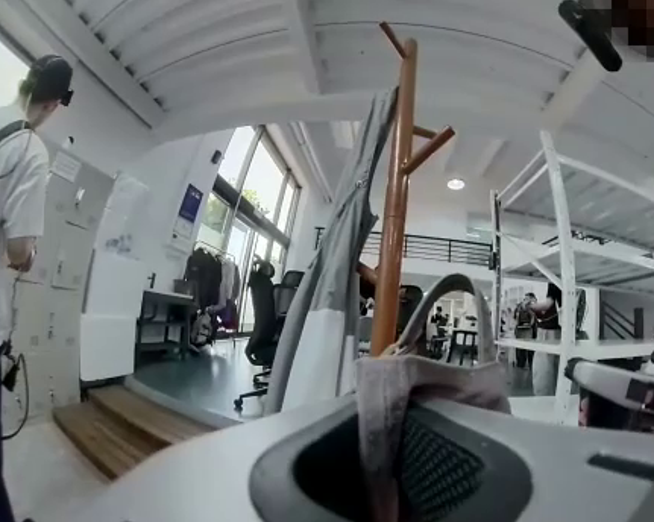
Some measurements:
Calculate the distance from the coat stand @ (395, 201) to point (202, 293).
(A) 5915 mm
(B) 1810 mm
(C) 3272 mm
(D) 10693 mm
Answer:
(C)
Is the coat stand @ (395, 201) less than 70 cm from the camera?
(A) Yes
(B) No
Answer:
(A)
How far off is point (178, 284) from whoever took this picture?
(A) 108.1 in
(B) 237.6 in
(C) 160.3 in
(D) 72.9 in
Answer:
(A)
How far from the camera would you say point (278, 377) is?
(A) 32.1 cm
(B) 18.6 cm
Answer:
(A)
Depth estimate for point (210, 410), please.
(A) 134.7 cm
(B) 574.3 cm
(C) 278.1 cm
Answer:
(A)
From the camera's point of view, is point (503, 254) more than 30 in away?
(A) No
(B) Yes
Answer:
(B)
